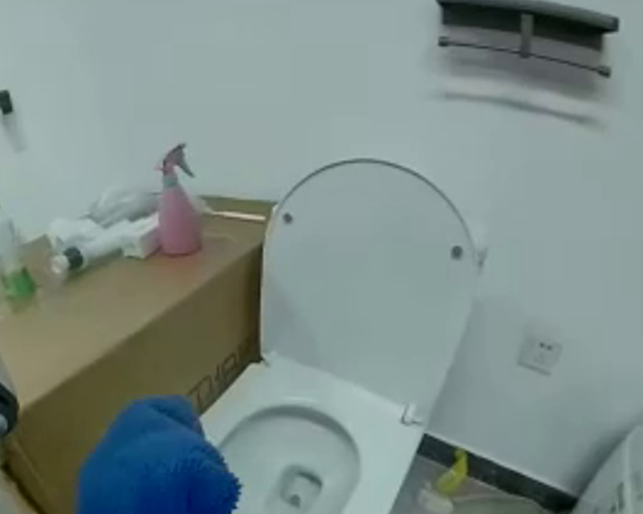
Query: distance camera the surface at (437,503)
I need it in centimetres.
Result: About 91.3 centimetres.
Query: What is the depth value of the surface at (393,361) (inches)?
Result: Looks like 28.7 inches.
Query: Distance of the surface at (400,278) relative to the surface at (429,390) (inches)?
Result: Around 8.6 inches.
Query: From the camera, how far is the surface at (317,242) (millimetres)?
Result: Approximately 707 millimetres.
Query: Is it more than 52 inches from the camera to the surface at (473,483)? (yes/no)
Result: no
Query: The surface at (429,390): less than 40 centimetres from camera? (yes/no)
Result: no
